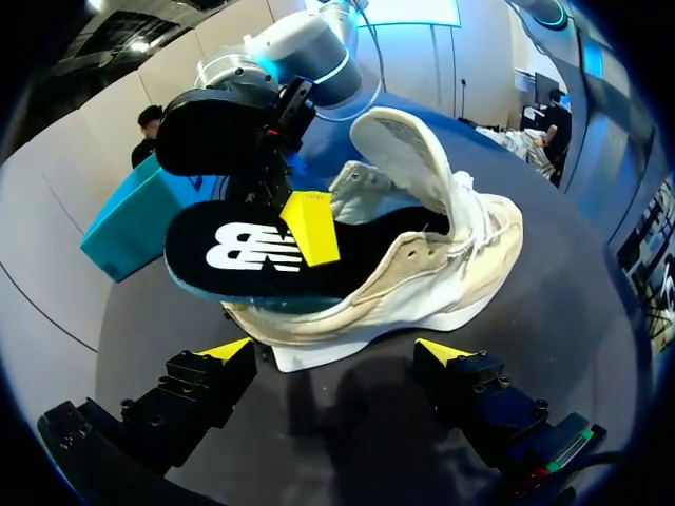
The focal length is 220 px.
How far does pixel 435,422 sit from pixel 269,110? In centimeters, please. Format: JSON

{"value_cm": 26.9}

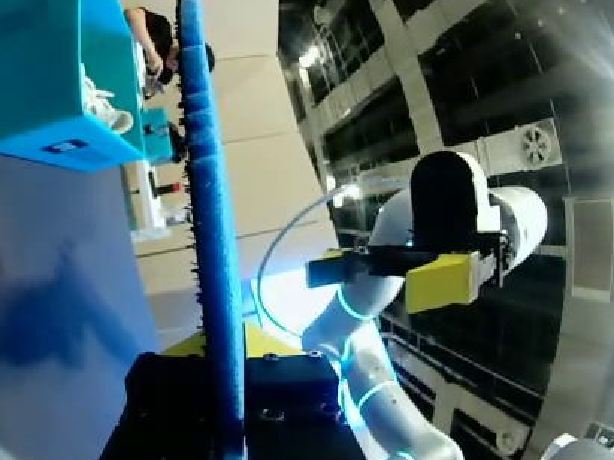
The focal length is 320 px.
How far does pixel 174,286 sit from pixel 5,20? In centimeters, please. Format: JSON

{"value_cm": 206.4}

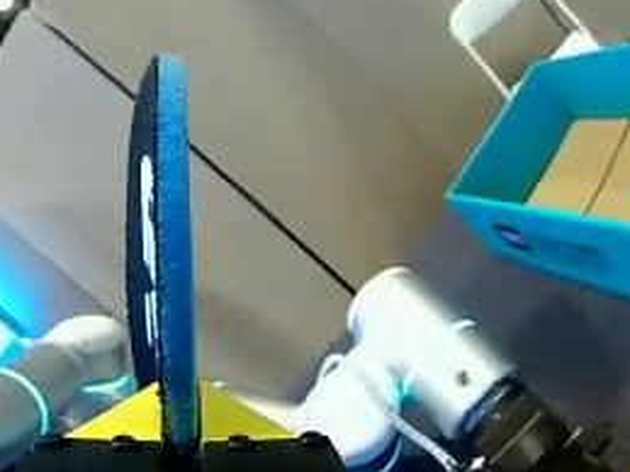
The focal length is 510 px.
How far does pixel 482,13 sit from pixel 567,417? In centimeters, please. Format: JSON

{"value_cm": 167.1}

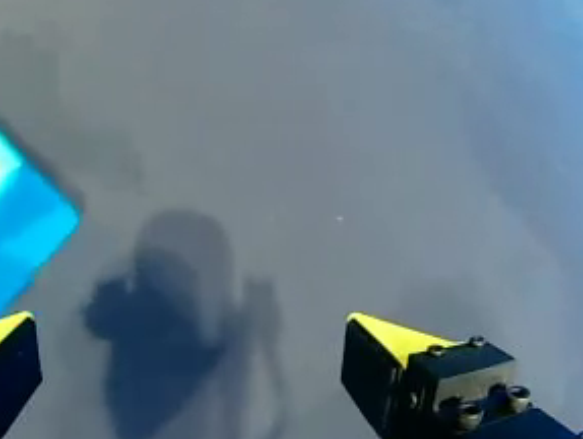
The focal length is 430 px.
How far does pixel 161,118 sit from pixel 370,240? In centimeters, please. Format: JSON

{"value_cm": 19.2}

